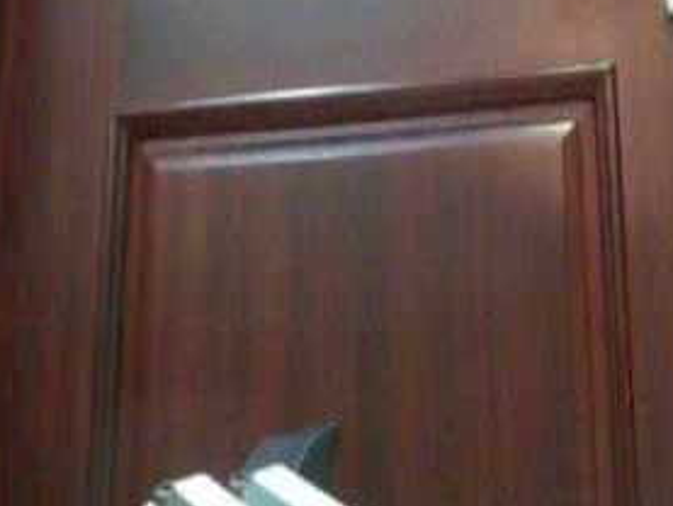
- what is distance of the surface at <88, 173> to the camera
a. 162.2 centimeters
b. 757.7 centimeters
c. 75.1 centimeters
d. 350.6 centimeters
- c.
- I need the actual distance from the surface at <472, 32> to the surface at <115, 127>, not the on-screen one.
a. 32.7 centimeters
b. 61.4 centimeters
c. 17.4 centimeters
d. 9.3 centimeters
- a.
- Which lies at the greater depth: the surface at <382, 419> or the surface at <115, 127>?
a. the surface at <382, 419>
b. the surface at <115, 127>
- b.
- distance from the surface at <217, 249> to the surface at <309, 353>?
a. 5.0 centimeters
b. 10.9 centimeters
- b.
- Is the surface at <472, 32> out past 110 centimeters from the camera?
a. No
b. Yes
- a.
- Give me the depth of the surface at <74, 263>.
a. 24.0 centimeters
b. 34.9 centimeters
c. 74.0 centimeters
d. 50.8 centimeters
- c.
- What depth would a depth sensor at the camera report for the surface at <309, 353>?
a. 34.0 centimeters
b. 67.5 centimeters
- b.
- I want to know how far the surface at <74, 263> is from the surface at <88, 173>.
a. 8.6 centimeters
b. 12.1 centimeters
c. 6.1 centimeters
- c.
